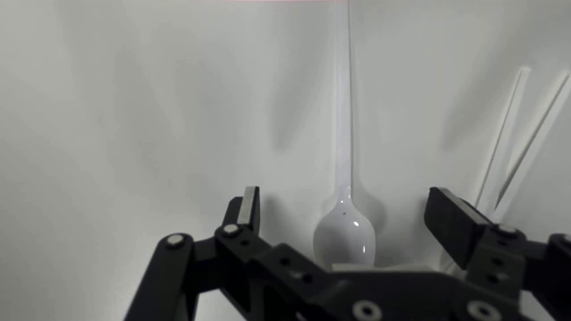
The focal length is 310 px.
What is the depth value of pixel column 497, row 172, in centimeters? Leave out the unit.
17.5

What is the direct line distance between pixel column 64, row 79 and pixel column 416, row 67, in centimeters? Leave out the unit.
18.0

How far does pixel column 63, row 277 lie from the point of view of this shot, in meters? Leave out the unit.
0.204

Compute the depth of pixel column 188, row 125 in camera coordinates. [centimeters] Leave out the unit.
16.5

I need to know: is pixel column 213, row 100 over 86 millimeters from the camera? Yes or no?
yes

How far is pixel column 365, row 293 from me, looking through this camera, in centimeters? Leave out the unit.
7.6

